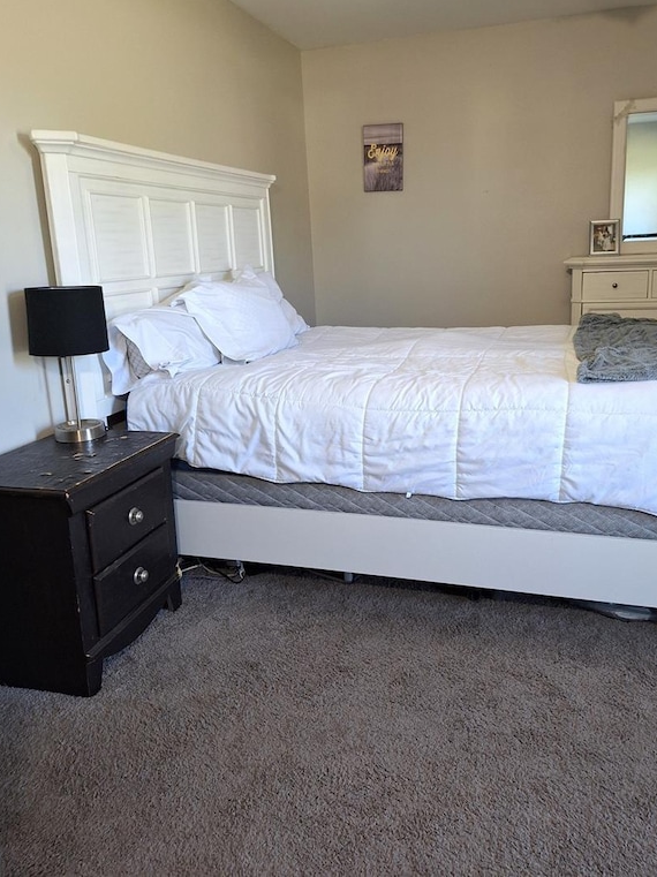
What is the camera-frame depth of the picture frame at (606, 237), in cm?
384.8
